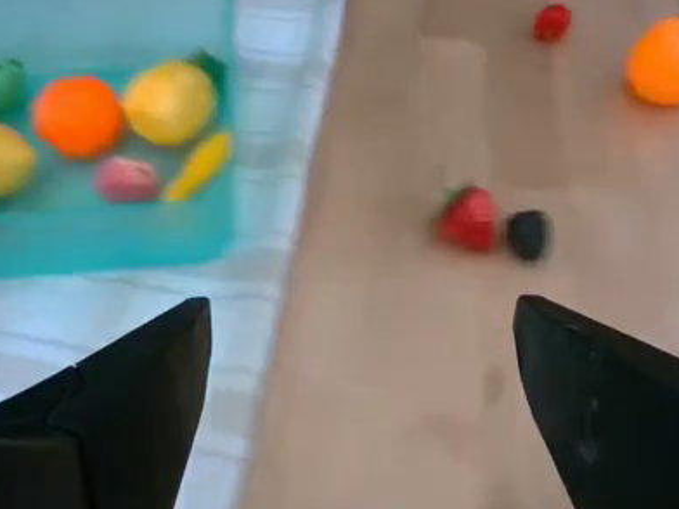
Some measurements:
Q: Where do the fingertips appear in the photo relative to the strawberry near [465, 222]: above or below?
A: In the photo, the fingertips are below the strawberry near [465, 222].
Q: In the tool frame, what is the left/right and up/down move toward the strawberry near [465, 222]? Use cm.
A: You'd move 7.7 cm right and 4.2 cm down.
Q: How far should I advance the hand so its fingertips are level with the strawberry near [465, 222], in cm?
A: 18.5 cm ahead.
